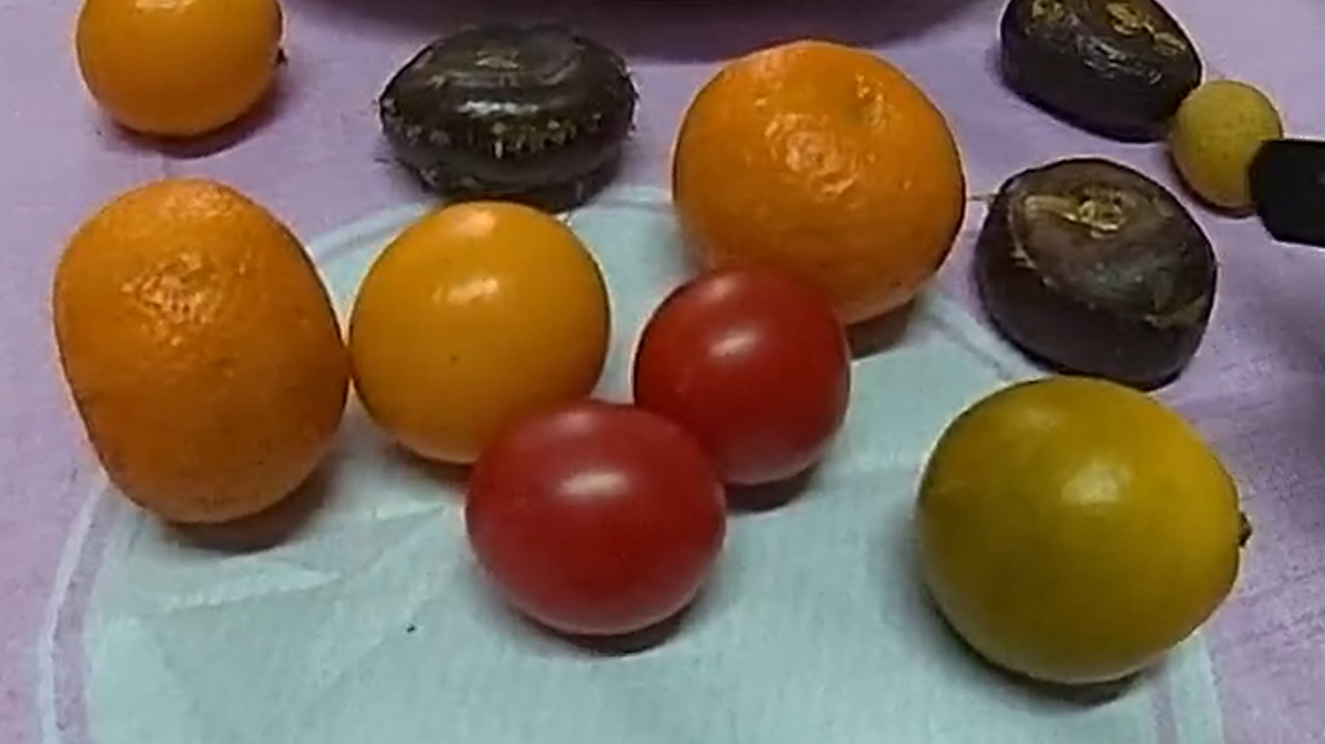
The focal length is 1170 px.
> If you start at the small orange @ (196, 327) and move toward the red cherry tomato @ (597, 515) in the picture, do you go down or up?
Down.
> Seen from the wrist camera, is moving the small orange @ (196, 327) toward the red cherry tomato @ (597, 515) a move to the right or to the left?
Right.
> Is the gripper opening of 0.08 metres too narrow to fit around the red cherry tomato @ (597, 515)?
No.
